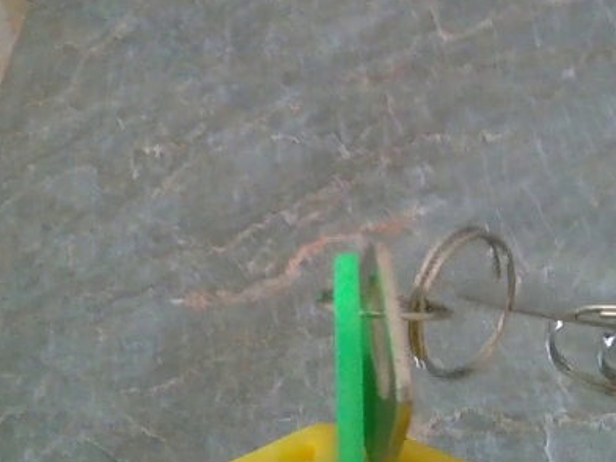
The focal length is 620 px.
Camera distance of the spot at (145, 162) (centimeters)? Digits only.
45.3

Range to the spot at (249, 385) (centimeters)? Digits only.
33.6

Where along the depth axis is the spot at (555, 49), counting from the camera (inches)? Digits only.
10.7

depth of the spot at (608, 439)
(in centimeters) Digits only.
21.8

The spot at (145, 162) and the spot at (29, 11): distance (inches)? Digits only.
12.5

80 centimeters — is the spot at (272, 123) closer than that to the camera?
Yep.

